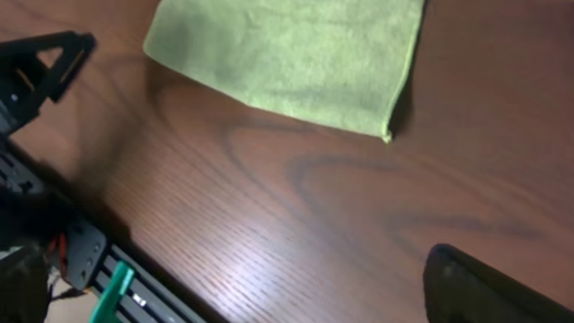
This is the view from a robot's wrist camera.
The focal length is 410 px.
Q1. I want to know how far the cloth at (x=286, y=24) is from the camera. Use cm.
A1. About 43.6 cm

Q2. what sideways move puts the gripper in line with the cloth at (x=286, y=24) in cm?
A2. Right: 5.7 cm

